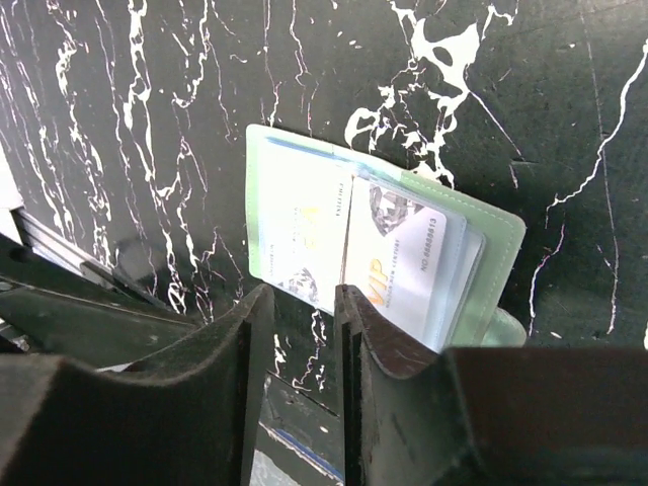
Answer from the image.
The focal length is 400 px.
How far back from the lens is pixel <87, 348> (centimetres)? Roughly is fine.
Roughly 17 centimetres.

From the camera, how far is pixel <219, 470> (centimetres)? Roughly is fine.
The depth is 7 centimetres.

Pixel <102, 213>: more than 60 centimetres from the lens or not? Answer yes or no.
no

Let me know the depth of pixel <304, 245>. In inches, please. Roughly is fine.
Approximately 9 inches.

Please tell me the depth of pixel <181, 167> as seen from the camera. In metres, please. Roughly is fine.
Somewhere near 0.29 metres.

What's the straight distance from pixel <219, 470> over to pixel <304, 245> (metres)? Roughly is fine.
The distance is about 0.16 metres.

